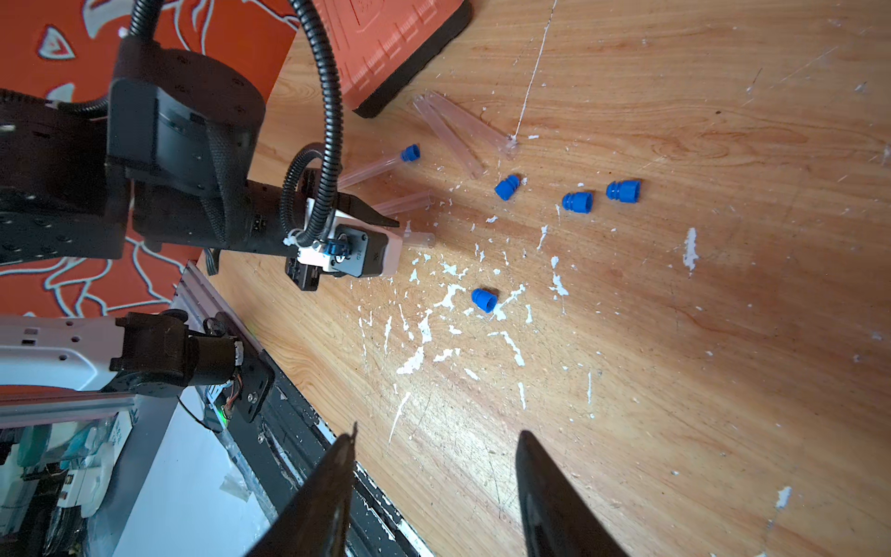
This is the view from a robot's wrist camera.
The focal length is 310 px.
Trimming the image from the top edge downward, which of the blue stopper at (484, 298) or the test tube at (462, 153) stays visible longer?
(1) the test tube
(2) the blue stopper
2
If y counts upward from the bottom of the image, does min(y of the blue stopper, y of the test tube) equal the y of the blue stopper?
(1) yes
(2) no
1
